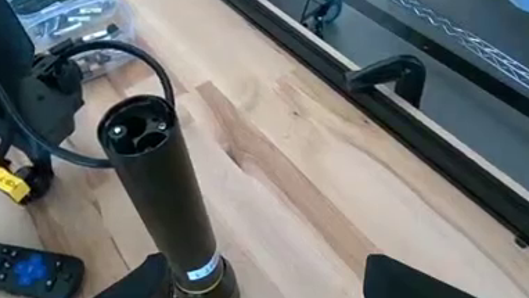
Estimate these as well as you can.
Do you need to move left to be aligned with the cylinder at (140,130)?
yes
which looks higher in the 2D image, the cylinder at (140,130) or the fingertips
the cylinder at (140,130)
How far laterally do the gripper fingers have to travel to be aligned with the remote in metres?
left 0.185 m
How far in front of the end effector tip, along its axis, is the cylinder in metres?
0.110 m
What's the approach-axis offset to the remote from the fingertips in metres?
0.238 m
